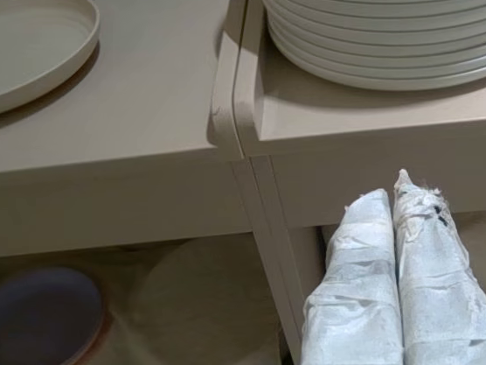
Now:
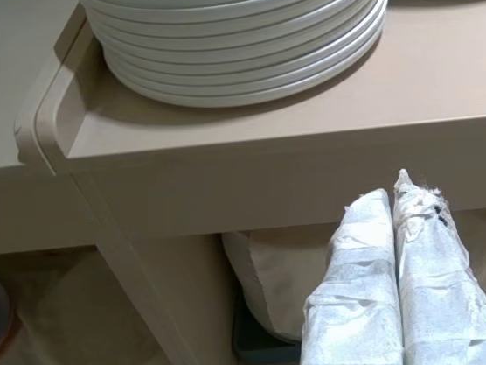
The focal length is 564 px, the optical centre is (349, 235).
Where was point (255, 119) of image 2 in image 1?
[448, 102]
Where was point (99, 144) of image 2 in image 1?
[290, 127]
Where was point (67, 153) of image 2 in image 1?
[260, 135]
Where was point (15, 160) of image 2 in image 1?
[205, 143]
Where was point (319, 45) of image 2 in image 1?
out of view
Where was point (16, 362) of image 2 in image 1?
[112, 357]
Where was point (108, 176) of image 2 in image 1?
[295, 159]
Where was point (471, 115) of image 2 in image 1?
out of view
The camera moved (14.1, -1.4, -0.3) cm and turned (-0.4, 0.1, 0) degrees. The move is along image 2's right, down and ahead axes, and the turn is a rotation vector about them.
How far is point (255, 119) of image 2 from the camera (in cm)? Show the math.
Same point in image 1: (448, 102)
Lens distortion: small
Corrected for the turn = (448, 102) rotated by (0.4, -0.1, 0) degrees = (447, 98)
Parallax in x = 447 − 255 = 192 px
Pixels from centre = 447 − 349 = 98 px
Depth = (focal length × move right − pixels from centre × move ahead) / parallax = (564 × 14.1 − 98 × (-0.3)) / 192 = (7952.4 − (-29.4)) / 192 = 7981.8 / 192 = 41.6 cm
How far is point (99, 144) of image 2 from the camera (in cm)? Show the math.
Same point in image 1: (290, 127)
Lens distortion: small
Corrected for the turn = (290, 127) rotated by (0.4, -0.1, 0) degrees = (289, 123)
Parallax in x = 289 − 99 = 190 px
Pixels from centre = 289 − 349 = -60 px
Depth = (focal length × move right − pixels from centre × move ahead) / parallax = (564 × 14.1 − (-60) × (-0.3)) / 190 = (7952.4 − 18) / 190 = 7934.4 / 190 = 41.8 cm
